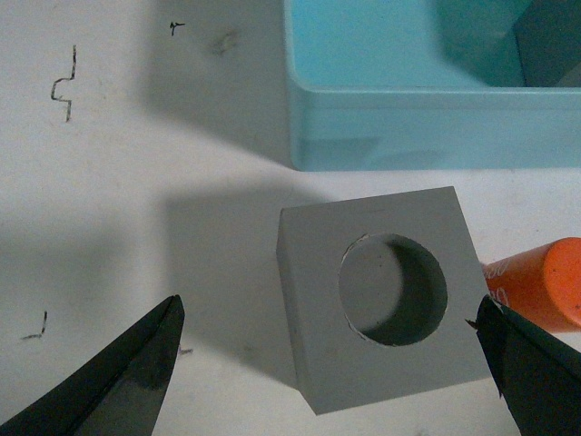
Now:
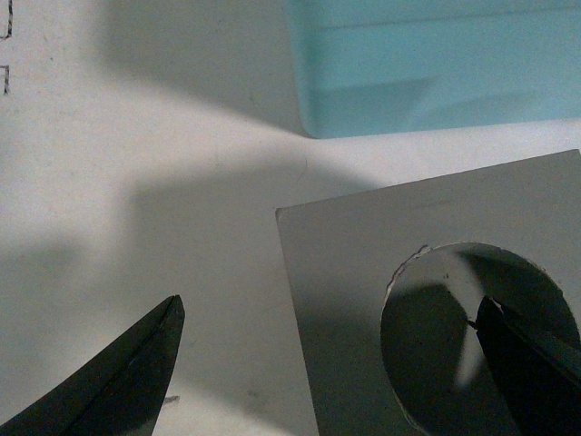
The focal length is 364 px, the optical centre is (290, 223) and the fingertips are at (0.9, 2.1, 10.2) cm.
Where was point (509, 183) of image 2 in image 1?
[415, 202]
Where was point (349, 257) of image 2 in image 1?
[321, 238]
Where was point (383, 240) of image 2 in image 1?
[341, 229]
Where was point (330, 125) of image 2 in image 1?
[312, 163]
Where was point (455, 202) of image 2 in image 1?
[383, 210]
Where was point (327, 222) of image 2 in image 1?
[309, 218]
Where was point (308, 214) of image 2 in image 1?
[299, 213]
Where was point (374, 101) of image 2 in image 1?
[342, 149]
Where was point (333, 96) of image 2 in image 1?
[315, 145]
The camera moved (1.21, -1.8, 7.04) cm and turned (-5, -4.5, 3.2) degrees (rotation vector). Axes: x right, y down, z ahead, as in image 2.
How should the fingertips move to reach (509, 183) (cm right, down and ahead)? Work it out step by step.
Same point in image 1: (415, 202)
Lens distortion: small
With the camera's turn undone = (415, 202) rotated by (5, 4.5, -3.2) degrees = (447, 161)
Parallax in x = 447 - 509 = -62 px
Pixels from centre = 447 - 290 = 157 px
Depth = (focal length * move right - pixels from centre * move ahead) / parallax = (364 * 1.21 - 157 * 7.04) / (-62) = (440.44 - 1105.28) / (-62) = -664.84 / (-62) = 10.7 cm
Right of the camera = (x - centre x) * depth / focal length = (509 - 290) * 10.7 / 364 = 6.4 cm
Down from the camera = (y - centre y) * depth / focal length = (183 - 223) * 10.7 / 364 = -1.2 cm
Offset = (right, down, depth) - fingertips = (6.4, -1.2, 10.7) - (0.9, 2.1, 10.2) = (5.5, -3.3, 0.5) cm
Would the fingertips close on that exact spot? no
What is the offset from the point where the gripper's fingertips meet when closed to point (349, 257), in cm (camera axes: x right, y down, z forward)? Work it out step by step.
Same point in image 1: (321, 238)
Lens distortion: small
With the camera's turn undone = (321, 238) rotated by (5, 4.5, -3.2) degrees = (350, 204)
Parallax in y = 204 - 257 = -53 px
Pixels from centre = 204 - 223 = -19 px
Depth = (focal length * move down - pixels from centre * move ahead) / parallax = (364 * (-1.8) - (-19) * 7.04) / (-53) = (-655.2 - (-133.76)) / (-53) = -521.44 / (-53) = 9.8 cm
Right of the camera = (x - centre x) * depth / focal length = (349 - 290) * 9.8 / 364 = 1.6 cm
Down from the camera = (y - centre y) * depth / focal length = (257 - 223) * 9.8 / 364 = 0.9 cm
Offset = (right, down, depth) - fingertips = (1.6, 0.9, 9.8) - (0.9, 2.1, 10.2) = (0.7, -1.2, -0.4) cm
Would the fingertips close on that exact spot? maybe
